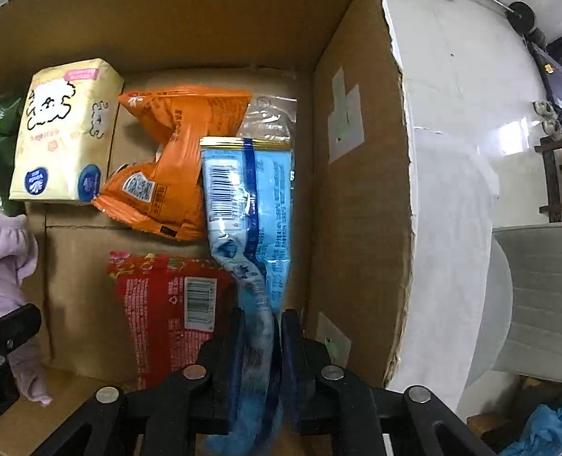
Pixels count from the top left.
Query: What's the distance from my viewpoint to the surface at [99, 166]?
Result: 14.6cm
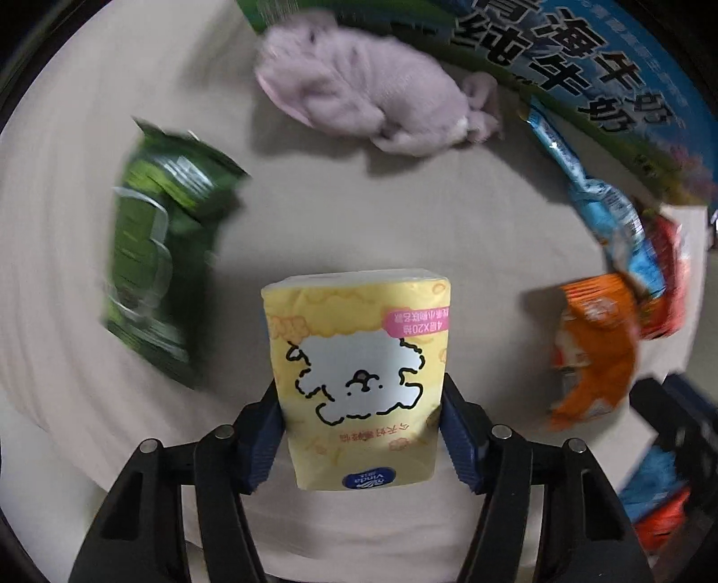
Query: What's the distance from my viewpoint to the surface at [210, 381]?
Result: 13.8cm
